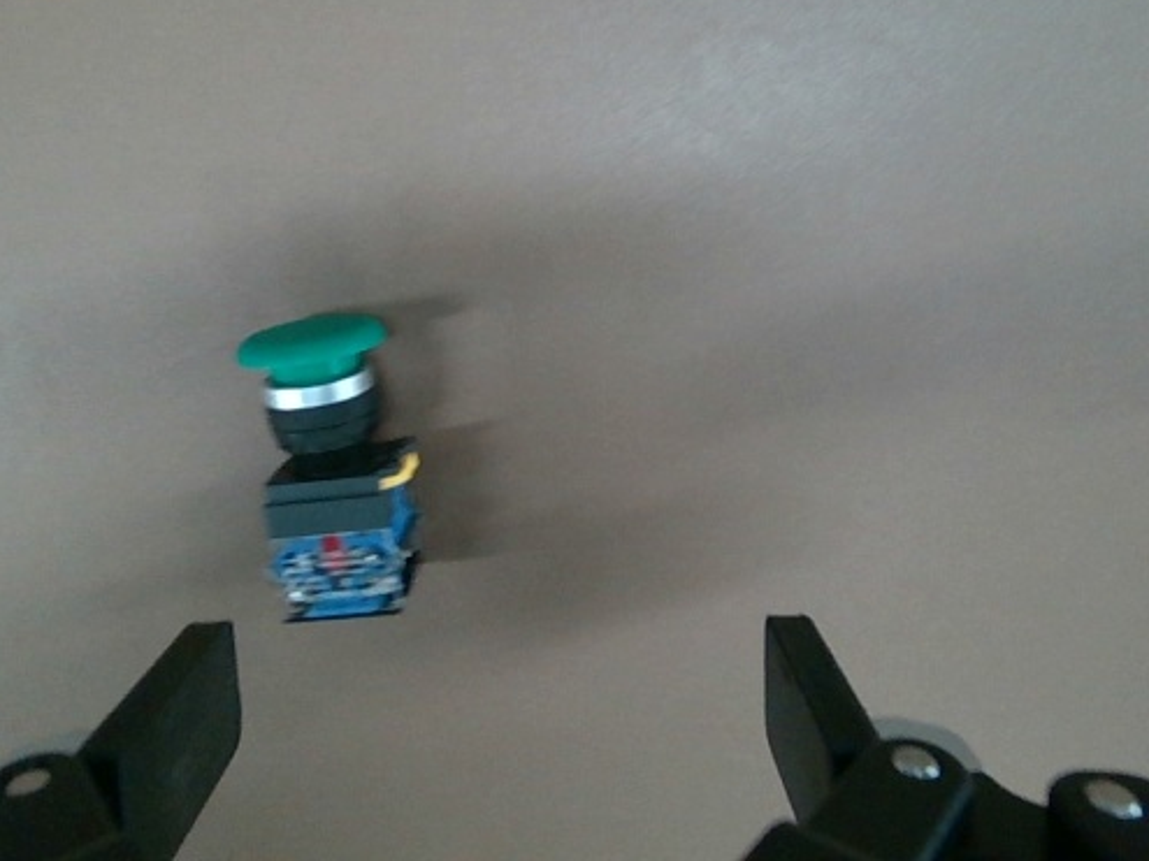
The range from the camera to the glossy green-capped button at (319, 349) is 0.23 m.
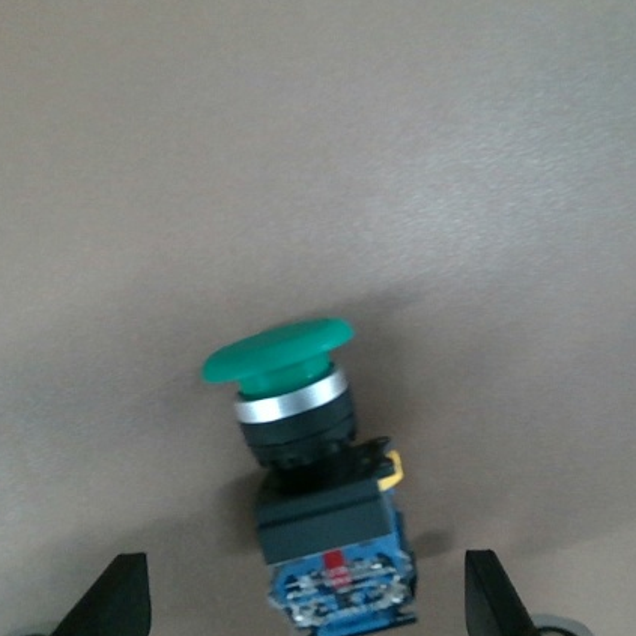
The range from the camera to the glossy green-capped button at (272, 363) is 0.14 m.
